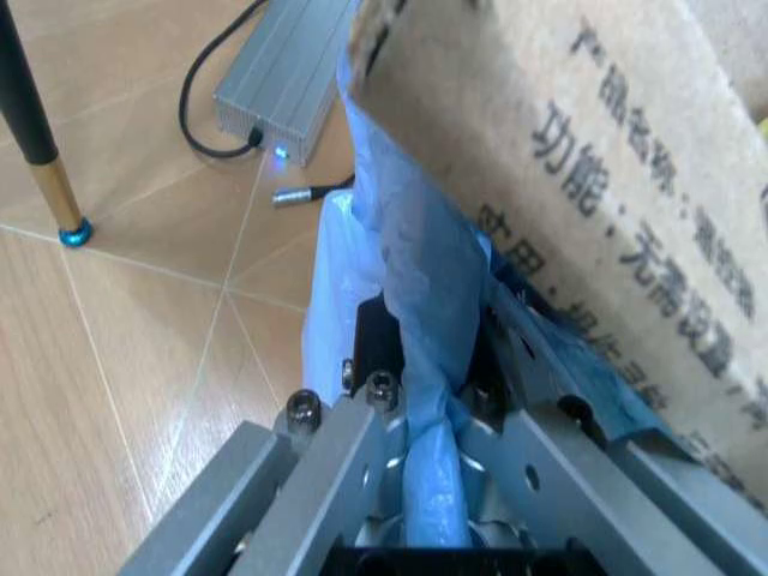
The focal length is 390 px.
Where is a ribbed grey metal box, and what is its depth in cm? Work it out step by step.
Pixel: (279, 75)
Edge pixels: (240, 48), (336, 88)
Span in the image = √((336 - 240)² + (88 - 48)²) = 104 px
Actual span ≈ 14.1 cm
Depth = focal length × actual span / span in the image = 390 × 14.1 / 104 = 52.9 cm
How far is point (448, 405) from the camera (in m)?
0.10
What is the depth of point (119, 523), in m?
0.37
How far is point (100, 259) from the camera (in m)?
0.46
